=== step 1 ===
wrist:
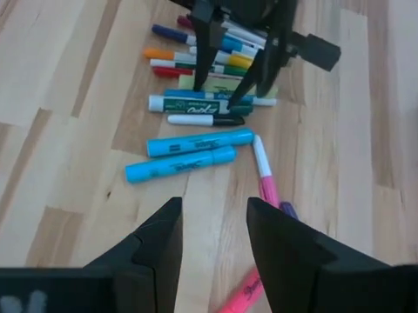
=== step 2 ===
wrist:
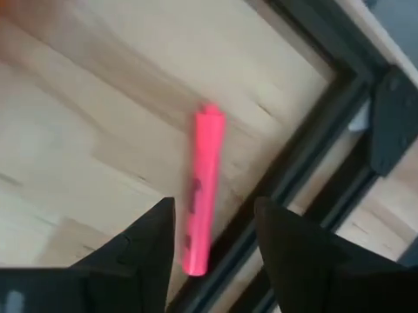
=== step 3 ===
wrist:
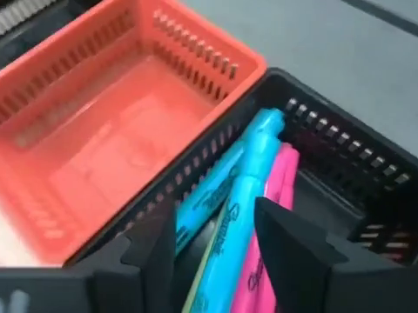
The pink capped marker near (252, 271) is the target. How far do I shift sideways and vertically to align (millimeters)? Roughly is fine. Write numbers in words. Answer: Right by twenty-one millimetres; down by forty-six millimetres
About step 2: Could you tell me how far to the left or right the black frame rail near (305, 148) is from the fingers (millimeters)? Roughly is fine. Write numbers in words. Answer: Right by seventy-one millimetres
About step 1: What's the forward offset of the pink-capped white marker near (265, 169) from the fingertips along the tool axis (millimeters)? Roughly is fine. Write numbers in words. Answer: One hundred ninety-four millimetres
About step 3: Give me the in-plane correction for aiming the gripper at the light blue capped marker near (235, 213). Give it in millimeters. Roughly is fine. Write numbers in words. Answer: Right by thirteen millimetres; down by nineteen millimetres
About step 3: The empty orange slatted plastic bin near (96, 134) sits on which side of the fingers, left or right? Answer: Left
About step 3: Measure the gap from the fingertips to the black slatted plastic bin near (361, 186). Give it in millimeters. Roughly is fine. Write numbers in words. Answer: One hundred seven millimetres
